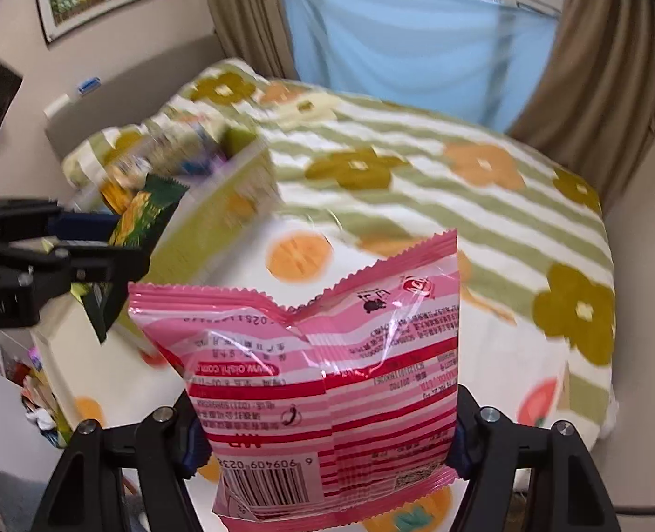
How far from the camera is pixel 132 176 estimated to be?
0.326m

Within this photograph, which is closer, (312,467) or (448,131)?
(312,467)

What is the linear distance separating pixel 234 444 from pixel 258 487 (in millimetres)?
17

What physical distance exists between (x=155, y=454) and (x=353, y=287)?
80mm

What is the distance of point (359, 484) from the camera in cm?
7.1

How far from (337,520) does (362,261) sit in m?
0.307

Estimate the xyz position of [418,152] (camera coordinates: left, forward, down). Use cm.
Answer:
(-28.2, 81.7, -35.7)

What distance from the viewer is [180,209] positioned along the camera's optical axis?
0.260 m

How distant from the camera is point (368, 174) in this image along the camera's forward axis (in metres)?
0.752

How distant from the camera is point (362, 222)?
635 mm

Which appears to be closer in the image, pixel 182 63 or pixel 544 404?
pixel 544 404

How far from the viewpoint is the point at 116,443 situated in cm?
5.8

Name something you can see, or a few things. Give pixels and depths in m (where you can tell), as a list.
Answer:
- pink packet (319, 384): 0.066 m
- striped flower blanket (463, 189): 0.711 m
- blue drape (393, 35)

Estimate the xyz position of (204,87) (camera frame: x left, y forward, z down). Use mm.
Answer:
(559, 1047, -834)

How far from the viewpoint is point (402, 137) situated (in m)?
0.877

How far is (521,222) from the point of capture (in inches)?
24.67

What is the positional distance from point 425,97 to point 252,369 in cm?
149.7
